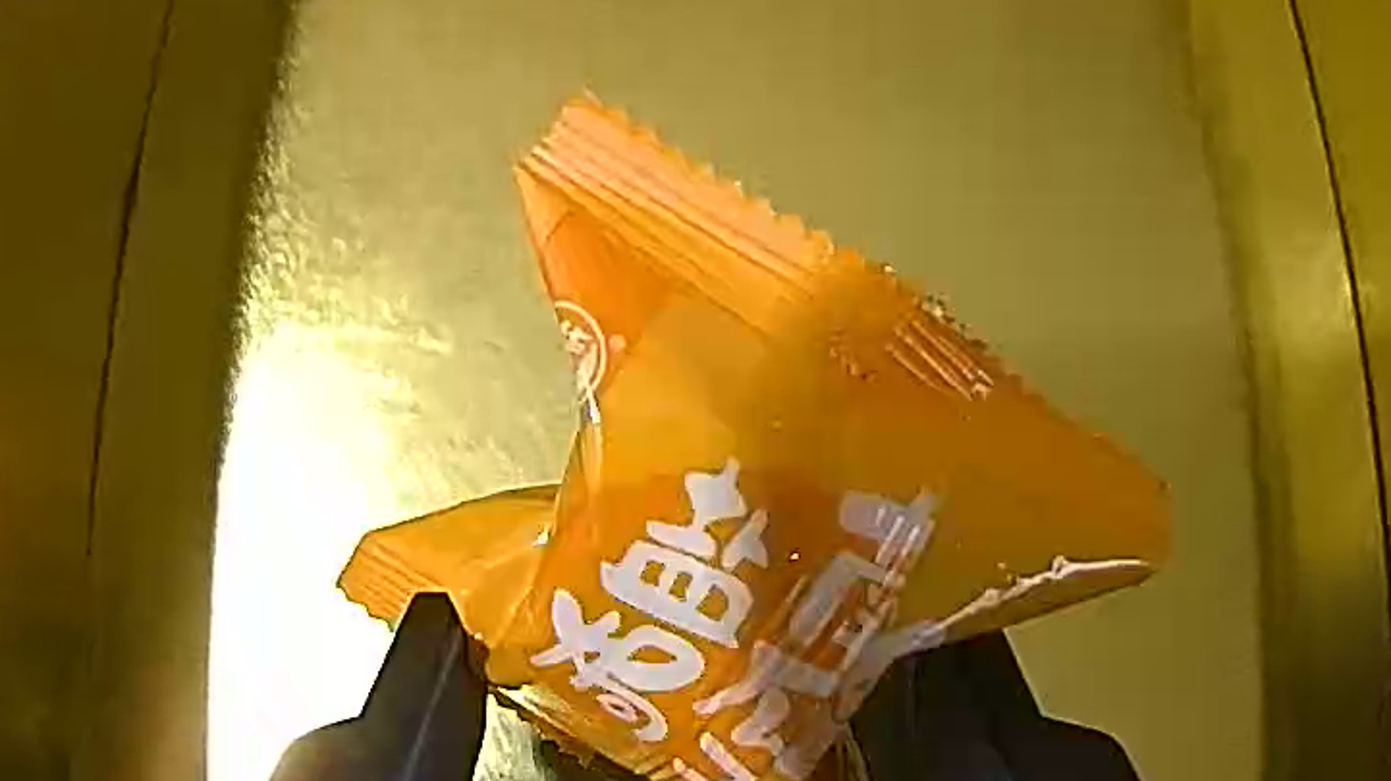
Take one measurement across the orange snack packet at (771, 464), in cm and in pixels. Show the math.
Real size ≈ 5.0 cm
Edge pixels: (583, 748), (896, 278)
Size in the image = √((896 - 583)² + (748 - 278)²) = 565 px
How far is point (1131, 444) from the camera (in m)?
0.148
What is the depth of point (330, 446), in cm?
15.3
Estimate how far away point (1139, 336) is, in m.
0.152
